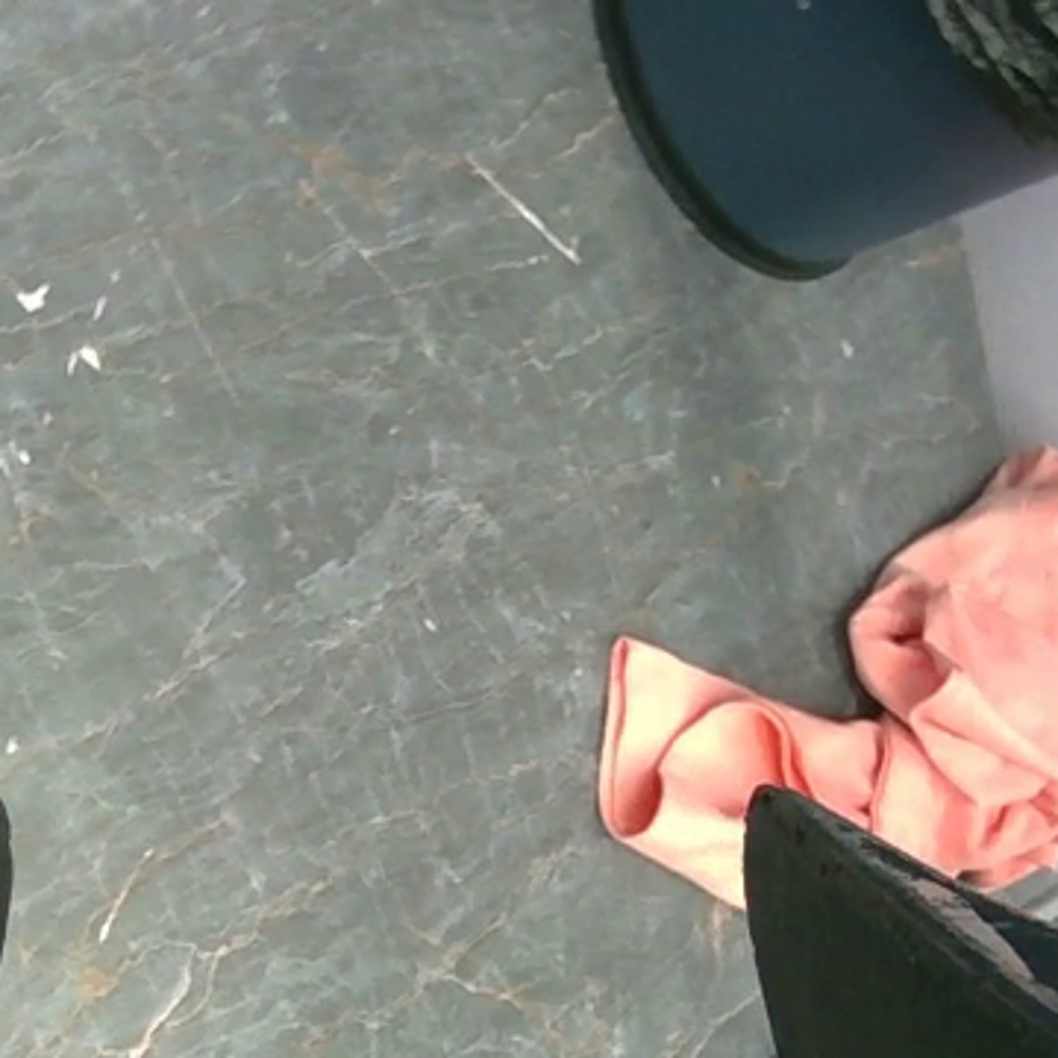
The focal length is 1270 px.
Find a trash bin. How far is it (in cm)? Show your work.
Location: (821, 124)
Edges: (639, 141), (930, 15)
Span in the image = sqrt((930 - 639)^2 + (141 - 15)^2) = 317 px
Real span: about 13.9 cm
Distance = focal length * real span / span in the image = 1270 * 13.9 / 317 = 55.7 cm
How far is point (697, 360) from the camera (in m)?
0.597
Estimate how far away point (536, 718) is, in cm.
51.3
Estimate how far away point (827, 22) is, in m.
0.506
